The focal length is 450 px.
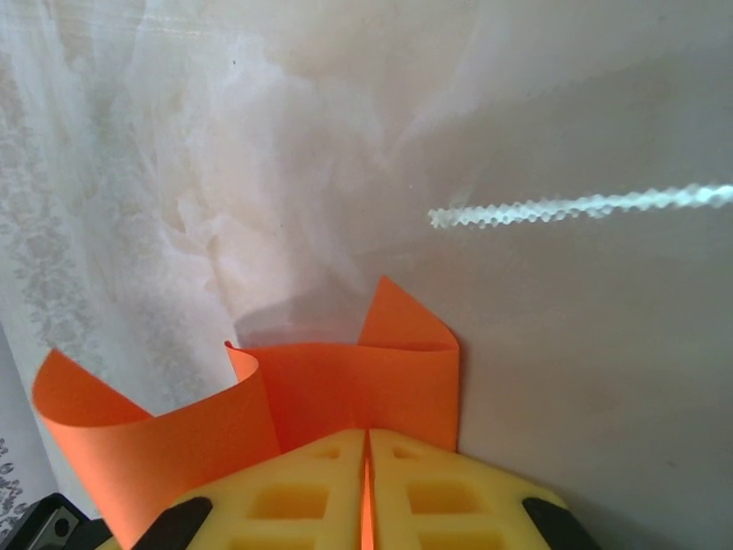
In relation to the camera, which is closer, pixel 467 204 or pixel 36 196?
pixel 467 204

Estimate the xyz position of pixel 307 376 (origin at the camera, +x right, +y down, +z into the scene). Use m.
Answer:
(-0.013, 0.021, 0.099)

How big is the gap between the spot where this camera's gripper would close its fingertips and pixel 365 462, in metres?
0.011

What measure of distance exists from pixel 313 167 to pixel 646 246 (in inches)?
2.20

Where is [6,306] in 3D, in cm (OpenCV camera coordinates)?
(-36.4, 2.7, 45.0)

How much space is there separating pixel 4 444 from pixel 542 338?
706 mm

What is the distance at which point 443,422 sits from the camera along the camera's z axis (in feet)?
0.251

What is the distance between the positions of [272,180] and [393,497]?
0.064 meters

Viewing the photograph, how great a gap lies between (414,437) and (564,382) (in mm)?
32

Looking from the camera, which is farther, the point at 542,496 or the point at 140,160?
the point at 140,160

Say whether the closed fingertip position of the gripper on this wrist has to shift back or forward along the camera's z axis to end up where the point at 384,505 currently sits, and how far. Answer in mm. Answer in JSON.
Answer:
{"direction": "back", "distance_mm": 32}

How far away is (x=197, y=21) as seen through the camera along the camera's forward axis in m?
0.096

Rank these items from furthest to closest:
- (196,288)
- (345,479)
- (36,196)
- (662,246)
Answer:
1. (36,196)
2. (196,288)
3. (345,479)
4. (662,246)

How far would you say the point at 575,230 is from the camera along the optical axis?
0.054m

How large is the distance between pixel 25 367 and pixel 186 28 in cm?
52.0

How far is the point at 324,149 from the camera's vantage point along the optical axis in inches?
3.15

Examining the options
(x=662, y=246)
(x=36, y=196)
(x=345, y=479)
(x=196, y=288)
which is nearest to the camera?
(x=662, y=246)

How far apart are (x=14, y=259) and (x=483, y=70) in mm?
404

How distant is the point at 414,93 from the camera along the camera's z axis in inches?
2.54

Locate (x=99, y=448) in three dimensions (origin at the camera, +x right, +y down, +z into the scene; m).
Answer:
(-0.054, 0.034, 0.090)

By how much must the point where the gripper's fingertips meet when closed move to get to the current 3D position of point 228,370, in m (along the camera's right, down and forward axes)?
(-0.041, -0.009, 0.037)

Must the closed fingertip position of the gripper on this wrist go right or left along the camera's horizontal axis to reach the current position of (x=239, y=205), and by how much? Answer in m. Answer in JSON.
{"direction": "left", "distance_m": 0.030}

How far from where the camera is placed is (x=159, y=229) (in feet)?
0.455

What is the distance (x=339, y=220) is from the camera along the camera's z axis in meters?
0.082

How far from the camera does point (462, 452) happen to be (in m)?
0.076

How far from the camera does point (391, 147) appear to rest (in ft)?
0.229

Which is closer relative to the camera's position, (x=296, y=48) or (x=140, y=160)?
(x=296, y=48)
